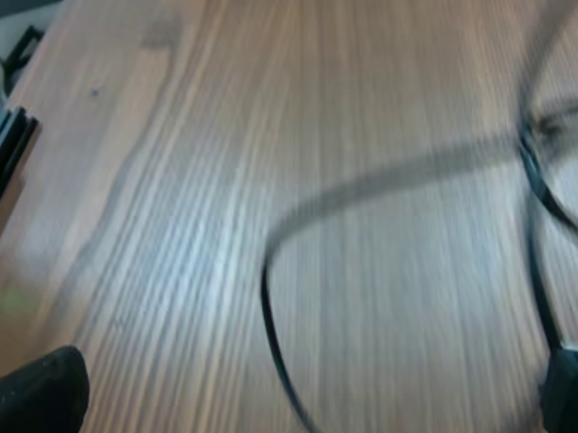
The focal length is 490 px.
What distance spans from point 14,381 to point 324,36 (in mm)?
324

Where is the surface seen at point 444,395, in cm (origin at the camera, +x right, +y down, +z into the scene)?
(6.5, 7.5, 20.0)

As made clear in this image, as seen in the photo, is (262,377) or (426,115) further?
(426,115)

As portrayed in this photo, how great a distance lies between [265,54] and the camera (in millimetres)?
365

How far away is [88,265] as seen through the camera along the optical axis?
31.5 cm

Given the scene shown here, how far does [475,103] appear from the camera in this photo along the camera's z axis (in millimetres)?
271

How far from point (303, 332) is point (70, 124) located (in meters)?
0.286

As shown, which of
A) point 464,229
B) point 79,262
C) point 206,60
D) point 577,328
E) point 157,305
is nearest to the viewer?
point 577,328

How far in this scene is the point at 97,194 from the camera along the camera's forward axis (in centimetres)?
34.8

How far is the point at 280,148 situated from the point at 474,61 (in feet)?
0.433

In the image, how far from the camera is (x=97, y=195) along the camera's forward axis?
347mm

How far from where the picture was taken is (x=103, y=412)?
255 mm

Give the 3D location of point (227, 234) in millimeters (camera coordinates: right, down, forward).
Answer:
(-35, 10, 287)

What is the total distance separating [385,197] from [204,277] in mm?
110

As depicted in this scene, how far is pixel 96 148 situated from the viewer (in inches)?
14.89

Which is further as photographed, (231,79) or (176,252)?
(231,79)

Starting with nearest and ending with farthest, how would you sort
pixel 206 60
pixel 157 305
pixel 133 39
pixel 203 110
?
pixel 157 305
pixel 203 110
pixel 206 60
pixel 133 39

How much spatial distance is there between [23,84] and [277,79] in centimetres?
28.2

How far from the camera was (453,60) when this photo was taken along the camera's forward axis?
294 millimetres

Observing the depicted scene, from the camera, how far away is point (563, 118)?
24.4cm

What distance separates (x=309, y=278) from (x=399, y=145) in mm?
94

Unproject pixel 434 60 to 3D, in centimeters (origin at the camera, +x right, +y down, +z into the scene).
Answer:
(9.3, -10.0, 30.0)

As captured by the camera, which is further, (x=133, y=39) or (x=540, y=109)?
(x=133, y=39)
